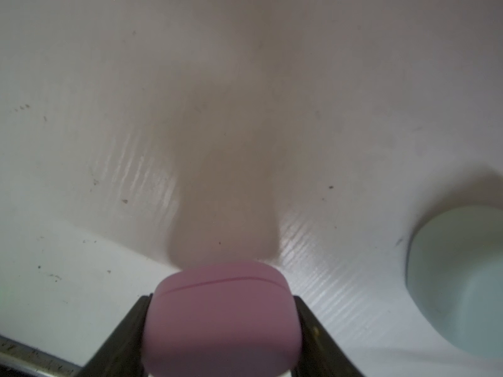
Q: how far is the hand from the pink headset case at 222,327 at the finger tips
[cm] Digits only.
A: 3.1
